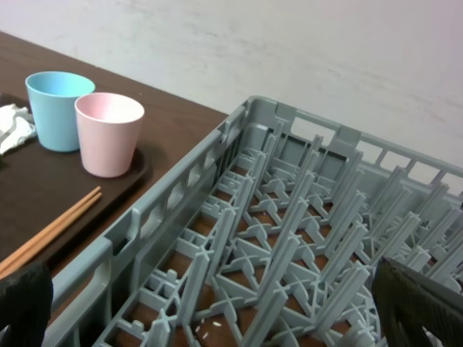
1. To push the cup off the farther of the photo's left and right edges, which side of it do I poke, left or right?
left
2. To push the cup off the nearer of the photo's left and right edges, which side of it do I poke, right or left?
right
3. Would the test x > width / 2 evaluate to true for the brown tray seen at (x=3, y=200)?
no
